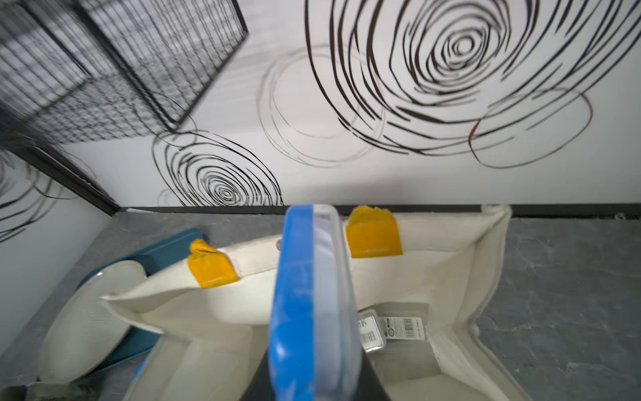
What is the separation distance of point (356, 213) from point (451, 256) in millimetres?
71

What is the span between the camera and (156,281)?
0.196 metres

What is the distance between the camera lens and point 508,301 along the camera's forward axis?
0.966 feet

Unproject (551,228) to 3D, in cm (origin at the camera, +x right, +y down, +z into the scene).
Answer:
(35.2, 4.0, 33.0)

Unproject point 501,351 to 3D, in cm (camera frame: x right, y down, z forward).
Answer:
(22.6, 16.9, 26.8)

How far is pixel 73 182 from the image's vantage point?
61.0 centimetres

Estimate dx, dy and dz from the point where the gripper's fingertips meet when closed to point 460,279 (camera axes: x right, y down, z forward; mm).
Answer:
(100, 1, 59)

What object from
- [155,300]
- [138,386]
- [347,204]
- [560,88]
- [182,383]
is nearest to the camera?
[138,386]

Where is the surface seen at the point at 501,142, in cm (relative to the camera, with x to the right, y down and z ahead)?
(26.4, -7.4, 31.3)

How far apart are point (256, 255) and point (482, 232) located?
0.543 feet

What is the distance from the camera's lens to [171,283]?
0.655ft

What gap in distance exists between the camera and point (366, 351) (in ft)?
0.885

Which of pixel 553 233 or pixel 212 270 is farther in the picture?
pixel 553 233

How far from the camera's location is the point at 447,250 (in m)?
0.155

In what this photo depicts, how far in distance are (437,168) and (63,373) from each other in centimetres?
70.8

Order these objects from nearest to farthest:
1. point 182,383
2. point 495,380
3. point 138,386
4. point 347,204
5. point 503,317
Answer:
point 495,380
point 138,386
point 182,383
point 503,317
point 347,204

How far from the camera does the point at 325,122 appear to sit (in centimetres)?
35.3

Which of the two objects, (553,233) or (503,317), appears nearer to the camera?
(503,317)

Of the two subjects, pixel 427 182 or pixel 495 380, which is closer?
pixel 495 380

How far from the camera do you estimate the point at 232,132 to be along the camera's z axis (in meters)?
0.412

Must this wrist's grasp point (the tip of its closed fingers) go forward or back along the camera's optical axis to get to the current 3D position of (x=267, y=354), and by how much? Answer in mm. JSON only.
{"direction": "back", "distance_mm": 27}

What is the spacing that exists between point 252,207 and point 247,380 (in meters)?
0.350

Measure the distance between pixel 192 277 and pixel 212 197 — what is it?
1.343ft

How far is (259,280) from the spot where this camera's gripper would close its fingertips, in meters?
0.119

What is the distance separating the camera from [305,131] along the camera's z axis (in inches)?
14.74

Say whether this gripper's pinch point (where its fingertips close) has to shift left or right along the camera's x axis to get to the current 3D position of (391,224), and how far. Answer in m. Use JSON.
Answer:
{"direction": "right", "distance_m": 0.055}

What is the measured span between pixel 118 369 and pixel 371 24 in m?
0.610
